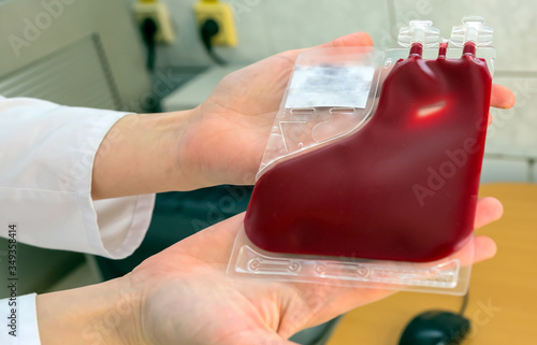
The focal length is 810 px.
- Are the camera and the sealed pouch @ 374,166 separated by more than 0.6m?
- no
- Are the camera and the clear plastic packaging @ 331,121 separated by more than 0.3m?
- yes
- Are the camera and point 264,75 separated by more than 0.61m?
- no
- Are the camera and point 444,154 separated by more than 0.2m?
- yes
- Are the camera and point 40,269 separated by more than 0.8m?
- no
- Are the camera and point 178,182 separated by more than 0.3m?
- yes
